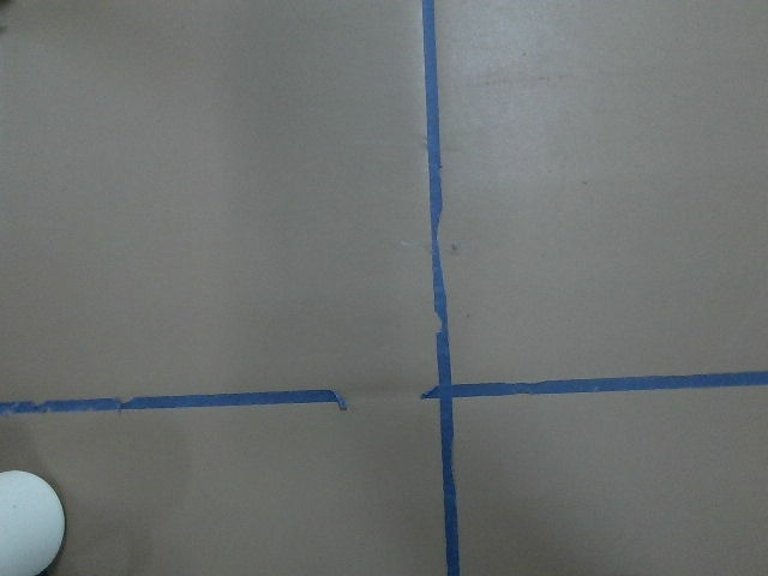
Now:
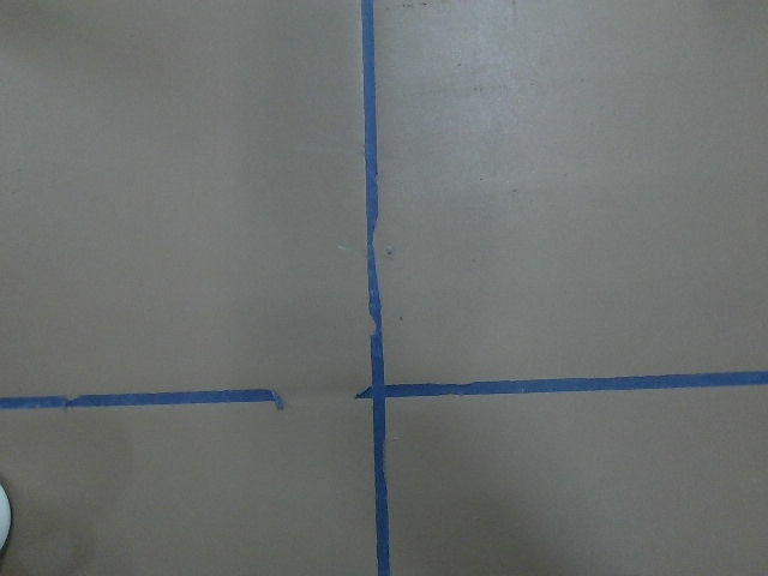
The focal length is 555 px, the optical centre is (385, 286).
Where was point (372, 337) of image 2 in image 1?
[438, 335]
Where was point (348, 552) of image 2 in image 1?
[417, 557]
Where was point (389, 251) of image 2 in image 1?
[454, 246]
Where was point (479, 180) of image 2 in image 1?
[547, 173]
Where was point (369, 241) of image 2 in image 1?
[433, 236]
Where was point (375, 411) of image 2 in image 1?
[442, 411]
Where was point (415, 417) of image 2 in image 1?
[485, 417]
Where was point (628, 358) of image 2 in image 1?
[705, 355]
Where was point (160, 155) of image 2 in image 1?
[213, 149]
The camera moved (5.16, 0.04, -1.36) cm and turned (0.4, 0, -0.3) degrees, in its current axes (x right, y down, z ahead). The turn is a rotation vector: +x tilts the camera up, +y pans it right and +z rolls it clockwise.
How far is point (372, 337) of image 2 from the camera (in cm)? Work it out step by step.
In image 1: (438, 335)
Lens distortion: small
With the camera's turn undone = (438, 335) rotated by (-0.4, 0, 0.3) degrees = (438, 339)
Shift in x = 438 - 372 = 66 px
Pixels from centre = 438 - 385 = 53 px
Depth = (focal length * move right - pixels from centre * move ahead) / shift = (555 * 5.16 - 53 * (-1.36)) / 66 = (2863.8 - (-72.08)) / 66 = 2935.88 / 66 = 44.5 cm
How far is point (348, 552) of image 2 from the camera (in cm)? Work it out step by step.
In image 1: (417, 557)
Lens distortion: small
With the camera's turn undone = (417, 557) rotated by (-0.4, 0, 0.3) degrees = (416, 562)
Shift in x = 416 - 348 = 68 px
Pixels from centre = 416 - 385 = 31 px
Depth = (focal length * move right - pixels from centre * move ahead) / shift = (555 * 5.16 - 31 * (-1.36)) / 68 = (2863.8 - (-42.16)) / 68 = 2905.96 / 68 = 42.7 cm
